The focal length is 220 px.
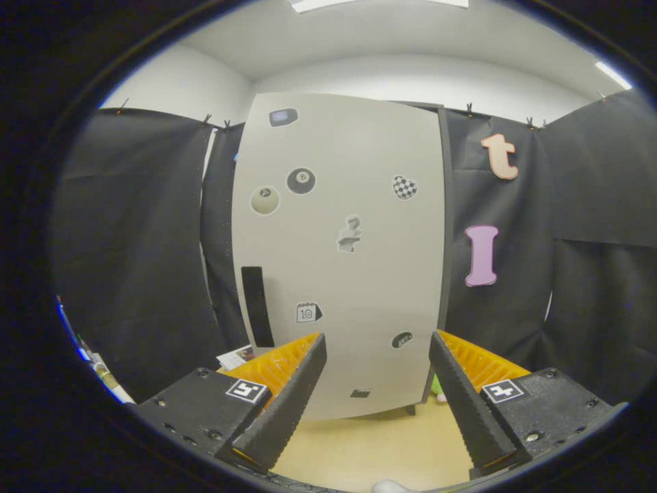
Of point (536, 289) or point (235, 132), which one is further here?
point (235, 132)

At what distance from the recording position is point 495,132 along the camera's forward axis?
74.8 centimetres

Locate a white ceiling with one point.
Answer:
[367,41]

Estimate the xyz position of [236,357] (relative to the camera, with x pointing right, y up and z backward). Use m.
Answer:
(-0.375, -0.466, -0.704)

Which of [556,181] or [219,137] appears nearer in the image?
[556,181]

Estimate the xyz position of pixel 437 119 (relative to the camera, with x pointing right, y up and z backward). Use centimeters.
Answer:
(20.0, 29.9, -34.3)

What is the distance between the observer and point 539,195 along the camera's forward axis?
689 mm

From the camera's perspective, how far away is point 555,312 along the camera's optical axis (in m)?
0.612

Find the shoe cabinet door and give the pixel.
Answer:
[339, 253]

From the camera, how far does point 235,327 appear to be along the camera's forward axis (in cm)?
104.1

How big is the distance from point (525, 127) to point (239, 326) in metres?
1.948

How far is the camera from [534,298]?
0.717 metres

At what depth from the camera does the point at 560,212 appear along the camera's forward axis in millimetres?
599

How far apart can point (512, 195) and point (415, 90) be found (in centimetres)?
84.2

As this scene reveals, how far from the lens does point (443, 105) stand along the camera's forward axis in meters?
0.349

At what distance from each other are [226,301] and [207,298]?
115 millimetres

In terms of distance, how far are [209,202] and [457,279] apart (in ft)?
4.185

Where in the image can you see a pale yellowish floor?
[367, 449]

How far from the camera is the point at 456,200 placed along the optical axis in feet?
2.781
